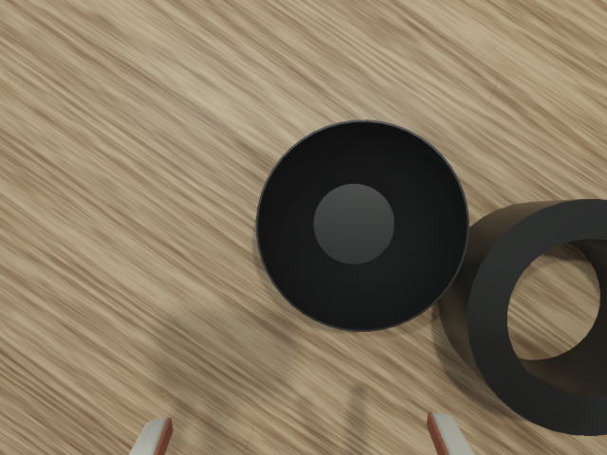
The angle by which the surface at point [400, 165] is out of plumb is 36 deg.
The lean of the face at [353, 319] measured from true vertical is 16 deg.
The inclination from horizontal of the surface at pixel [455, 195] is 80 deg.
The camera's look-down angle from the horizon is 87 deg.
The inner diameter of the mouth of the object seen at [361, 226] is 10.1 cm.
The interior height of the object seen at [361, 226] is 4.5 cm.
